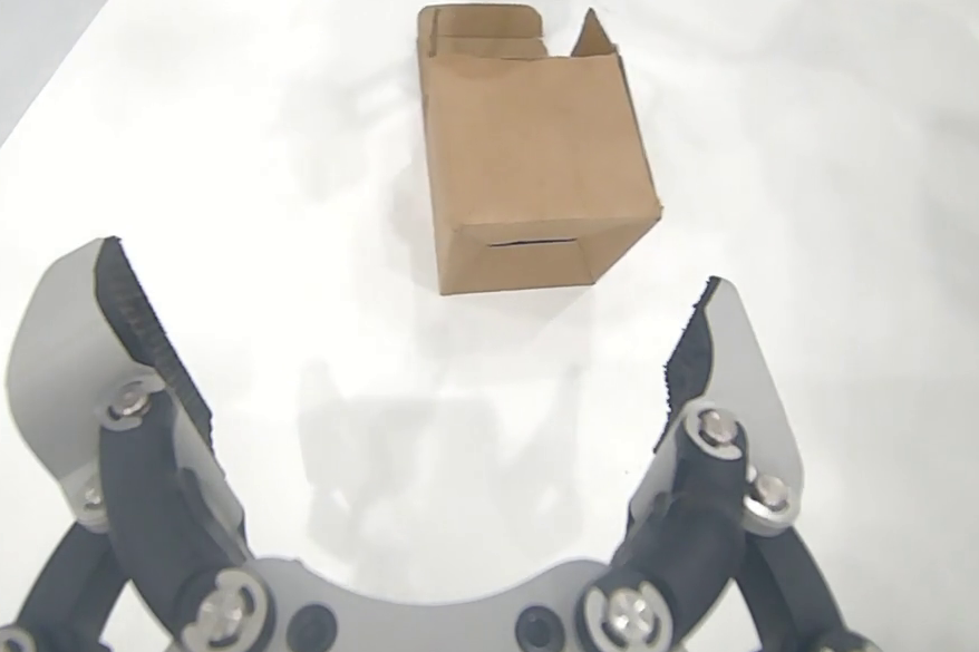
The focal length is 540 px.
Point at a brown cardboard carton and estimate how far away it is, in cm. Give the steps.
Position in the image: (541, 184)
Edges: (427, 152), (638, 134)
Span in the image = √((638 − 427)² + (152 − 134)²) = 212 px
Physical span ≈ 8.5 cm
Distance from the camera = focal length × physical span / span in the image = 540 × 8.5 / 212 = 21.7 cm
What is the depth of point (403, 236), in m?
0.28
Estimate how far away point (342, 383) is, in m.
0.25
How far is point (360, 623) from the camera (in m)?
0.06
